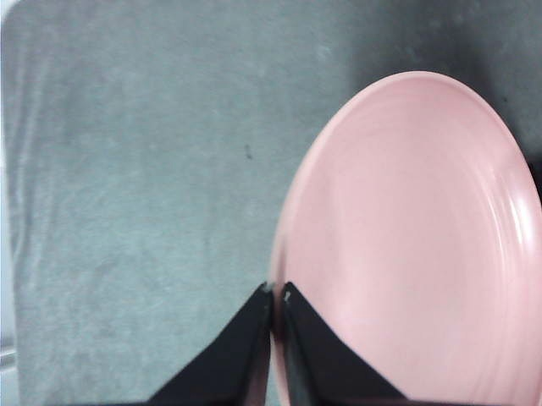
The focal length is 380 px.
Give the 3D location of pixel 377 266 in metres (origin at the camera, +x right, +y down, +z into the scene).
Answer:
(0.043, 0.027, 0.164)

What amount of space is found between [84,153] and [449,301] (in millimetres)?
439

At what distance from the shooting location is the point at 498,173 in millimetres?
219

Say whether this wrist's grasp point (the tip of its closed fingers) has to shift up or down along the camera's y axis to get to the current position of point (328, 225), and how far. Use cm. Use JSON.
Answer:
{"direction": "up", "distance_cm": 2.1}

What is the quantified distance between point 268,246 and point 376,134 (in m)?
0.238

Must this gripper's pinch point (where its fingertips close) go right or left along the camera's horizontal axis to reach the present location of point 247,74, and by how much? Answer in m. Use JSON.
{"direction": "left", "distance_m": 0.032}

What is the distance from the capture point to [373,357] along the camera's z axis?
0.507 ft

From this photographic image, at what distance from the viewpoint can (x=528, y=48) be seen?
314mm

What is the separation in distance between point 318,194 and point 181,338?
32.5 cm

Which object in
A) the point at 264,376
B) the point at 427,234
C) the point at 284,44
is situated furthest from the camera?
the point at 284,44

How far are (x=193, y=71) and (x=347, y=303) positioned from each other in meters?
0.352

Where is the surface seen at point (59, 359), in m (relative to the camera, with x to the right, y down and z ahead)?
(-0.260, 0.187, 0.462)

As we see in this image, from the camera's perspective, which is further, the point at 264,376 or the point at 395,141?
the point at 395,141

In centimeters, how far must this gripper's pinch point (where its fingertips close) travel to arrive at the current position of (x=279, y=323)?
1.3

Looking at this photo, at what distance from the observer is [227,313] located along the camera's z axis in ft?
1.287

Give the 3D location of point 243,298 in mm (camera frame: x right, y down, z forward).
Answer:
(-34, 95, 387)

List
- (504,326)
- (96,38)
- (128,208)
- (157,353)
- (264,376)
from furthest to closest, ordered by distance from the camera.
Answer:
(96,38) → (128,208) → (157,353) → (504,326) → (264,376)

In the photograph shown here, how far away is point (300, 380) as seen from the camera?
86 mm

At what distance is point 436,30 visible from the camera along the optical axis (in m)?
0.340

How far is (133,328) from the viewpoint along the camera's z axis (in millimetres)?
430

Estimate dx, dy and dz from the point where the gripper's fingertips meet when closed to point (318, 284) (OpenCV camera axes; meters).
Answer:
(0.014, 0.000, 0.016)

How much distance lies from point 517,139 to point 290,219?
277mm

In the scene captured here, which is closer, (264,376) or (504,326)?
(264,376)

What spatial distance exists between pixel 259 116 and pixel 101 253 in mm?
247

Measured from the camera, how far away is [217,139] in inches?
16.13

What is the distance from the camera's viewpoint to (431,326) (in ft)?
0.614

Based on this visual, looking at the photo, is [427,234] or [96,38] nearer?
[427,234]
